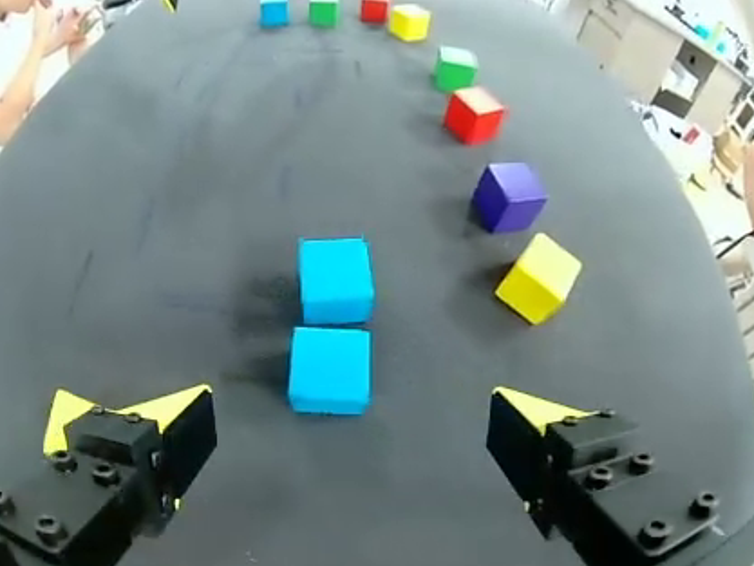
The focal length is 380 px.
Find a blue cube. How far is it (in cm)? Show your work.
Location: (329, 358)
Edge pixels: (291, 369), (370, 373)
Apparent span = √((370 - 291)² + (373 - 369)²) = 79 px
Actual span ≈ 3.1 cm
Distance from the camera = focal length × actual span / apparent span = 380 × 3.1 / 79 = 14.9 cm
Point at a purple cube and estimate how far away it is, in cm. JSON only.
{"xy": [507, 196], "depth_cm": 20.1}
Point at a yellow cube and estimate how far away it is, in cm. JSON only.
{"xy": [536, 286], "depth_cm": 17.4}
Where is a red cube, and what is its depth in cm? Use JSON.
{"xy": [474, 114], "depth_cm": 24.7}
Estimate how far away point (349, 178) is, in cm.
24.0
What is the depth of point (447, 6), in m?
0.446
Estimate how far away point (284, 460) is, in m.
0.148
